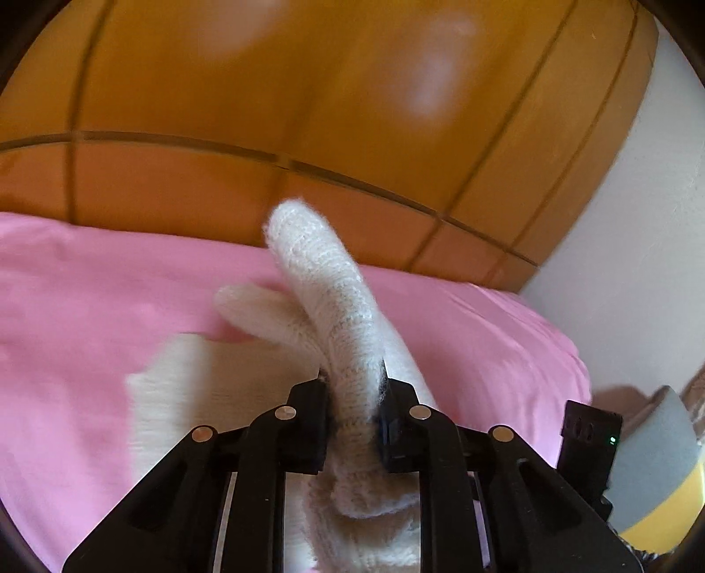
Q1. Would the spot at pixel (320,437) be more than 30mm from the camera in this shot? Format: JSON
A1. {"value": true}

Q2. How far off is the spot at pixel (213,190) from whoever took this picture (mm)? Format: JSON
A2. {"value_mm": 394}

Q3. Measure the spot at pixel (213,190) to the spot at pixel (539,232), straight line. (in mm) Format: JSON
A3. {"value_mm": 1044}

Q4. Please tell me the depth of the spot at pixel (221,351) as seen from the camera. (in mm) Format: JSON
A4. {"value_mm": 265}

